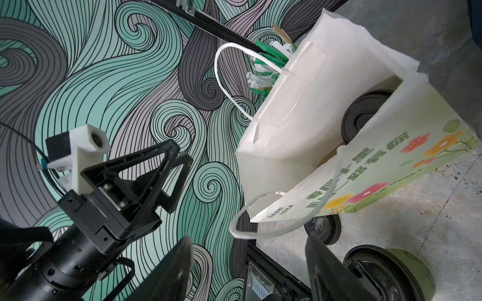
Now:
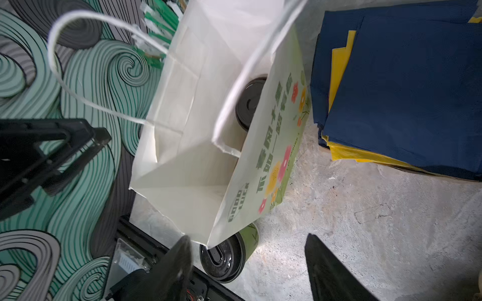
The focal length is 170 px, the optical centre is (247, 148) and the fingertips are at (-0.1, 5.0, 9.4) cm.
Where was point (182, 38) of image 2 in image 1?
[301, 54]
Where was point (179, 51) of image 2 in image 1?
[294, 66]
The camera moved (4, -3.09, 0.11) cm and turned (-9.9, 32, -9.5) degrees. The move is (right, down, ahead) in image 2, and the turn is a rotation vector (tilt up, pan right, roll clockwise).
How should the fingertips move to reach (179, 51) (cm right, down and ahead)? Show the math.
Match in image 1: (294, 66)
Lens distortion: small
Corrected for the turn = (294, 66) rotated by (9.9, -32, 9.5) degrees = (214, 29)
Disparity in x = 214 - 179 = 35 px
Pixels from centre = 214 - 247 = -33 px
Depth = (focal length · move right - pixels from centre · move ahead) / disparity = (170 · 4 - (-33) · 0.11) / 35 = (680 - (-3.63)) / 35 = 683.63 / 35 = 19.5 cm
Right of the camera ≈ -7.9 cm
Down from the camera ≈ -10.4 cm
Offset = (right, down, depth) - fingertips = (-7.9, -10.4, 19.5) - (-0.1, 5.0, 9.4) = (-7.8, -15.4, 10.1) cm
Between the fingers? no
